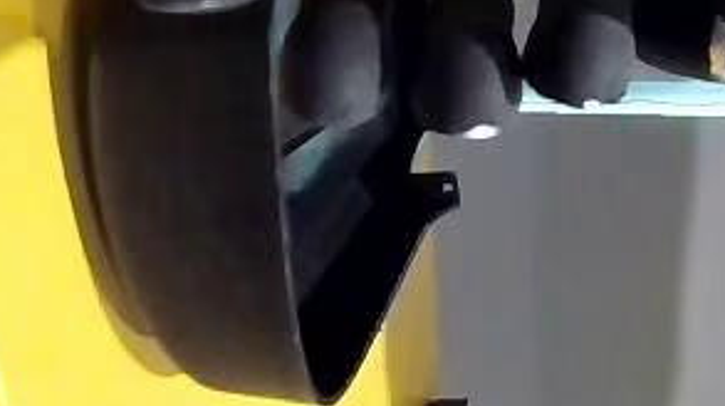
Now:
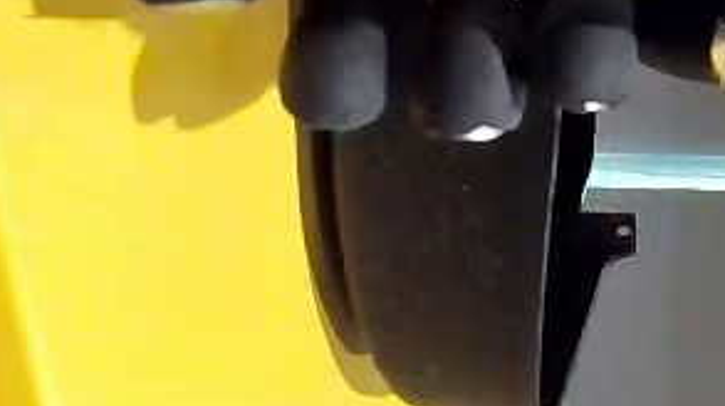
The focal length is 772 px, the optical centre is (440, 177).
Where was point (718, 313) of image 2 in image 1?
[571, 232]
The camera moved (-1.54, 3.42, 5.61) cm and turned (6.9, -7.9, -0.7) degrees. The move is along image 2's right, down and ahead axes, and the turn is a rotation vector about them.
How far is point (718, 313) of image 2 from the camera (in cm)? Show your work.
Same point in image 1: (571, 232)
Lens distortion: small
With the camera's turn undone = (571, 232) rotated by (-6.9, 7.9, 0.7) degrees = (686, 333)
Disparity in x = 686 - 718 = -32 px
Pixels from centre = 686 - 440 = 246 px
Depth = (focal length · move right - pixels from centre · move ahead) / disparity = (772 · (-1.54) - 246 · 5.61) / (-32) = (-1188.88 - 1380.06) / (-32) = -2568.94 / (-32) = 80.3 cm
